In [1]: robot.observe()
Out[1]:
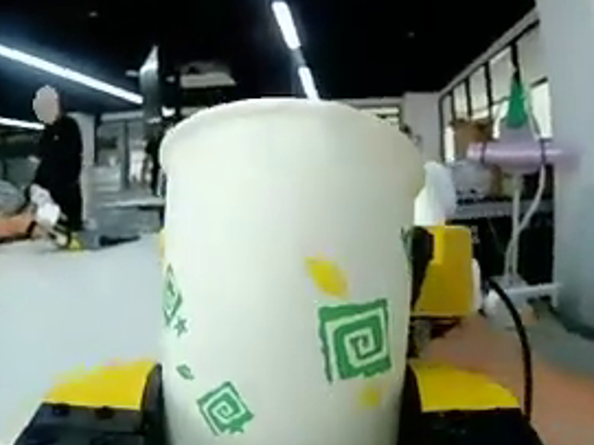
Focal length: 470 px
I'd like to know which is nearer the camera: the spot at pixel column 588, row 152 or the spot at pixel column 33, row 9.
the spot at pixel column 588, row 152

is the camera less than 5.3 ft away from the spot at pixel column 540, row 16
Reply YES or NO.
NO

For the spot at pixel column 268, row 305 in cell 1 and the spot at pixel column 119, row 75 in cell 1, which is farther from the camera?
the spot at pixel column 119, row 75 in cell 1

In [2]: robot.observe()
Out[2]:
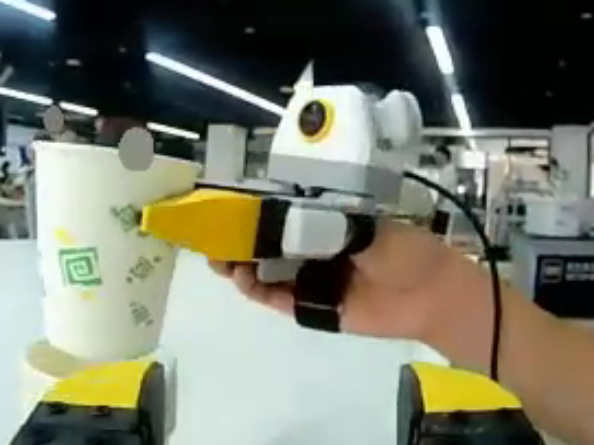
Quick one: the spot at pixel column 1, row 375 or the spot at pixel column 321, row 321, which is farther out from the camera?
the spot at pixel column 1, row 375

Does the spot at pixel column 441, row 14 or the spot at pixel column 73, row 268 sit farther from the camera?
the spot at pixel column 441, row 14

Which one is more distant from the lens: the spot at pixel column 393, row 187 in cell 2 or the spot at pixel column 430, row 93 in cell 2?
the spot at pixel column 430, row 93 in cell 2

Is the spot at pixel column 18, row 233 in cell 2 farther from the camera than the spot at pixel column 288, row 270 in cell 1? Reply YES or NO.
YES

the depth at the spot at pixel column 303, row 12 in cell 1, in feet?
approximately 14 ft

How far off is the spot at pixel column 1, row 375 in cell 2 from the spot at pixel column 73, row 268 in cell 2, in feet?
approximately 1 ft

